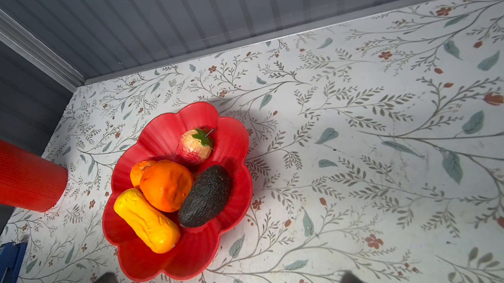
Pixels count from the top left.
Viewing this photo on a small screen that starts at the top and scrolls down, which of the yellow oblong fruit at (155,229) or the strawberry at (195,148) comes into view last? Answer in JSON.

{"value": "the yellow oblong fruit"}

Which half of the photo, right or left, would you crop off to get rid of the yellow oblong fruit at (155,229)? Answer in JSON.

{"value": "left"}

